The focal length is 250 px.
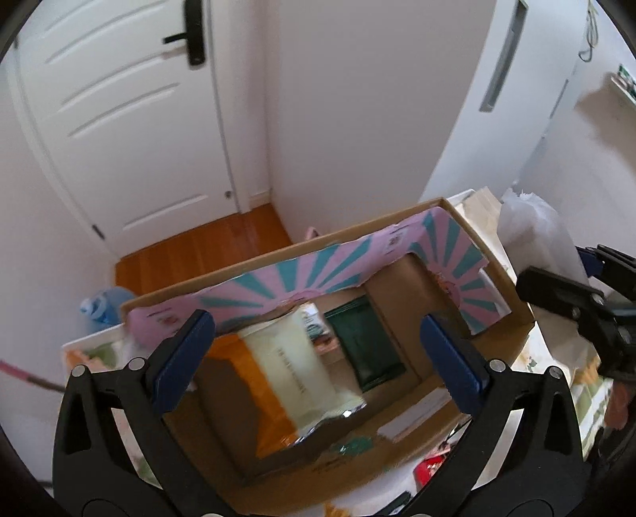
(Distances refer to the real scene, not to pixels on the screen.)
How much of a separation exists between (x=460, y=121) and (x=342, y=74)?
266 millimetres

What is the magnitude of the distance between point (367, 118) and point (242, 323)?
38.1 centimetres

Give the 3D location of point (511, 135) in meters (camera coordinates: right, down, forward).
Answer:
(0.417, -0.230, 0.367)

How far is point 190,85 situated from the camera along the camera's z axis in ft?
2.108

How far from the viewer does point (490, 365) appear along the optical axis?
6.1 centimetres

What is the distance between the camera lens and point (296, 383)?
16.4 centimetres

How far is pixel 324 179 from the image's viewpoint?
64.7 cm

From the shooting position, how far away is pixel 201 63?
1.961 feet

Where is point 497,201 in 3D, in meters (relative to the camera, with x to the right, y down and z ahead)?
(0.281, -0.064, 0.306)

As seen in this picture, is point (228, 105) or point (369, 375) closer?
point (369, 375)

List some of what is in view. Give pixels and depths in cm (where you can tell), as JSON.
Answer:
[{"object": "orange packet", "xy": [247, 370], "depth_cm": 16.3}, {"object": "white plastic bag", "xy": [533, 235]}, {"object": "cream packet", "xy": [298, 370], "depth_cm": 17.2}, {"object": "cardboard box", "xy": [508, 288], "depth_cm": 17.6}, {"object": "dark green packet", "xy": [366, 346], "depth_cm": 22.9}]

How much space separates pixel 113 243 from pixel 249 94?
3.206 ft

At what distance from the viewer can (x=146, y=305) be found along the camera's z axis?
144 millimetres

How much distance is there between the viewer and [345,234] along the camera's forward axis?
0.193m

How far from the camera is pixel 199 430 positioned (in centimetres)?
14.0

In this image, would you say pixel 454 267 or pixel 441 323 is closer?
pixel 441 323

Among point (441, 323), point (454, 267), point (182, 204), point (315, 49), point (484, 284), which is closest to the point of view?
point (441, 323)

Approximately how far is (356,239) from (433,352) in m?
0.121
